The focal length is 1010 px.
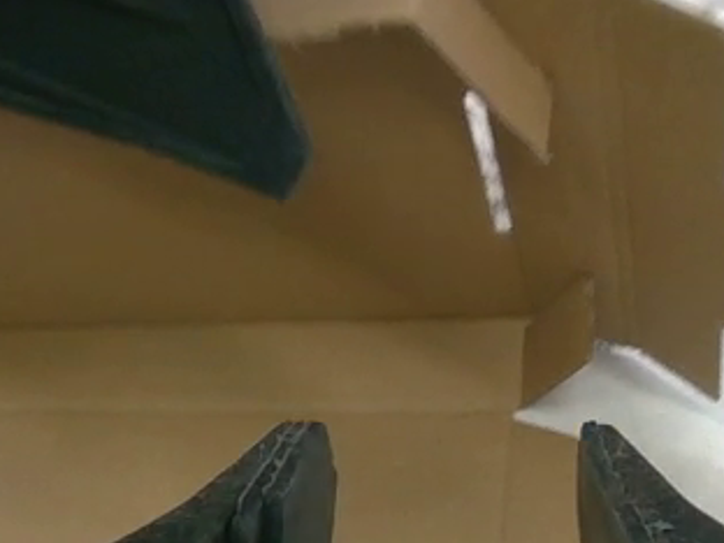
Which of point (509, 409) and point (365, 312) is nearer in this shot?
point (509, 409)

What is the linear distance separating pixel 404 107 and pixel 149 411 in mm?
138

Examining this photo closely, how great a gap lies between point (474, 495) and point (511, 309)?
56 mm

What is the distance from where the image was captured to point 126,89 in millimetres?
180

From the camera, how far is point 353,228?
27.4cm

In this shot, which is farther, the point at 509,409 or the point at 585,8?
the point at 509,409

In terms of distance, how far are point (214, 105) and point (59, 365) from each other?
0.177 m

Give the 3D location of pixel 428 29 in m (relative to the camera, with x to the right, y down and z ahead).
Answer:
(0.013, -0.044, 0.187)

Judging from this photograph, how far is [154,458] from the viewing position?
0.307 metres

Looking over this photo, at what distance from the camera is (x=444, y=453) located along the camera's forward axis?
0.930ft

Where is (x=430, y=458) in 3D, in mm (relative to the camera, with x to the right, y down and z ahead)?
(20, 53, 284)

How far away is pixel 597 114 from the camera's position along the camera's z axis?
0.217m

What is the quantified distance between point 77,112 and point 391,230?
0.361 feet

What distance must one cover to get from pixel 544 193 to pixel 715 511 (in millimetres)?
96

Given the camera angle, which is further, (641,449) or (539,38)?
(641,449)

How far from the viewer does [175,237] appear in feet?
0.946

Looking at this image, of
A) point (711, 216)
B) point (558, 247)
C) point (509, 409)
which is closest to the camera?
point (711, 216)

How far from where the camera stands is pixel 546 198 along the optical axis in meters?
0.247

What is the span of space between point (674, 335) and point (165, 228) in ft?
0.464

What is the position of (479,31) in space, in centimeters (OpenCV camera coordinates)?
(2.3, -4.7, 19.9)

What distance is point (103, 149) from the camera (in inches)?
10.27

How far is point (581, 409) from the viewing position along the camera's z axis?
0.281m

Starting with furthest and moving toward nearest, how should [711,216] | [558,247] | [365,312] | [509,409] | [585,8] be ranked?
[365,312], [509,409], [558,247], [711,216], [585,8]
